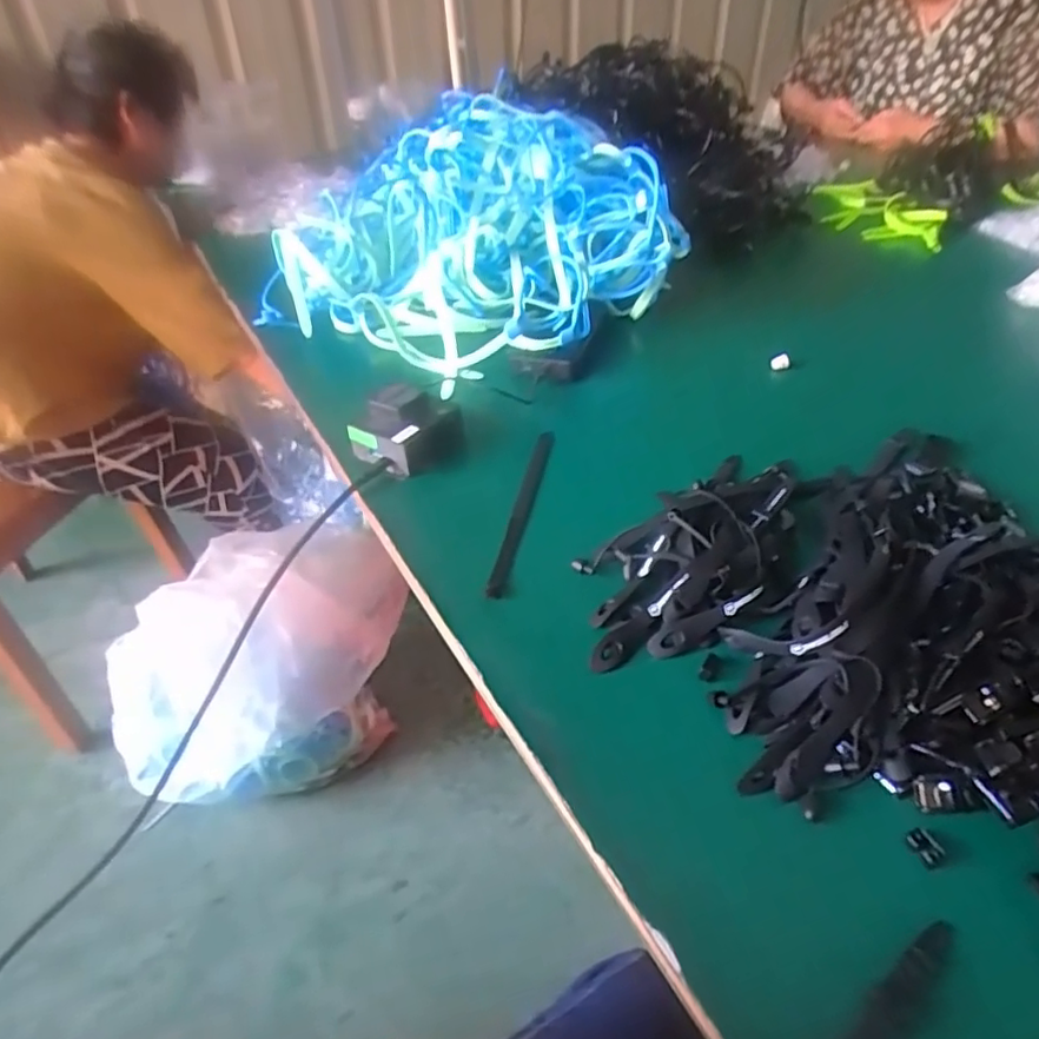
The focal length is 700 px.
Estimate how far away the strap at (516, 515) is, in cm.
56.9
